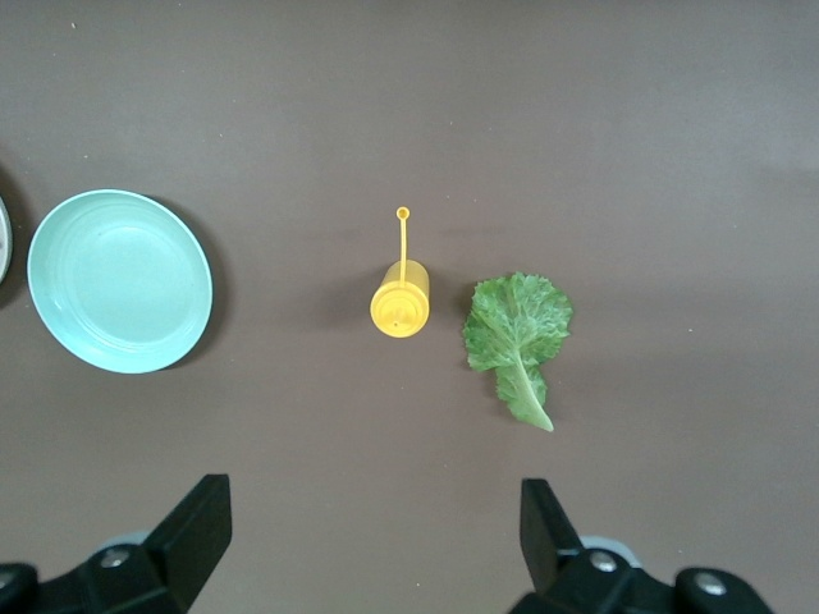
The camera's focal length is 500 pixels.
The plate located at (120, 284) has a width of 20.0 centimeters.
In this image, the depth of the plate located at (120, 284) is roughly 54.4 centimeters.
